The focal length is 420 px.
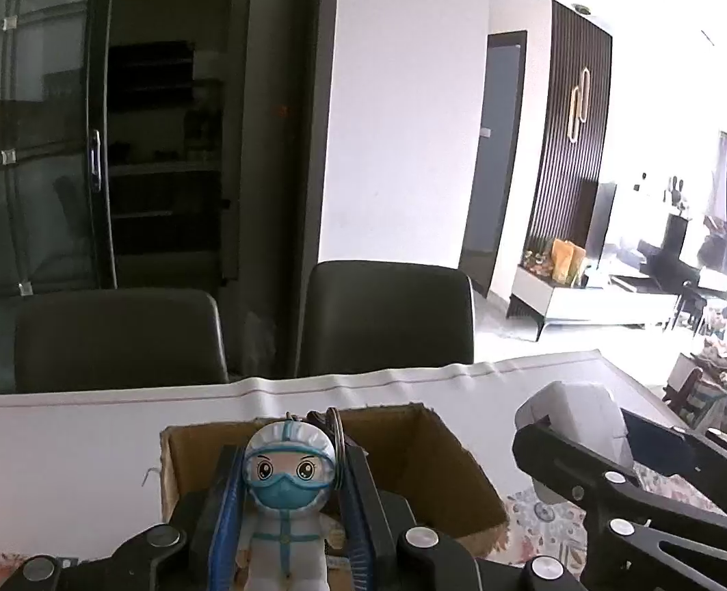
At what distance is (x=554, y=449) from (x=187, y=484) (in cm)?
30.2

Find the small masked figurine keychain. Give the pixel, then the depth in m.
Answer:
[290, 514], 0.094 m

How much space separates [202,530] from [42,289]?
1.622 m

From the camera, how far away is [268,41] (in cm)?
131.8

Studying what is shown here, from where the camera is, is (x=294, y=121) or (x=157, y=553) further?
(x=294, y=121)

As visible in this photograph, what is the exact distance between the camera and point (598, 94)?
2463 mm

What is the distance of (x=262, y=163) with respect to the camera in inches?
58.77

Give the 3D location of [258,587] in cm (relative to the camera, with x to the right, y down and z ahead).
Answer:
(-2.5, 7.5, 8.7)

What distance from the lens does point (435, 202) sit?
1.564 m

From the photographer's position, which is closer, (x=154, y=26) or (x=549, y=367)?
(x=549, y=367)

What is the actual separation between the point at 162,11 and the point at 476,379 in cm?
200.5

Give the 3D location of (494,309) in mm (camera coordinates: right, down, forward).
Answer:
(989, 84, 3074)

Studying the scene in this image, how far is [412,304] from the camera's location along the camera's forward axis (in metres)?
0.886

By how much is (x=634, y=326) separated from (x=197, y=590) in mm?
3877

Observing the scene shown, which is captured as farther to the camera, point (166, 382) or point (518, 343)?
point (518, 343)

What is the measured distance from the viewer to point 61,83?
0.993m

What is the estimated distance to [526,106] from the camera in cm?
263.7

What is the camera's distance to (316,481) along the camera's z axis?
0.097 metres
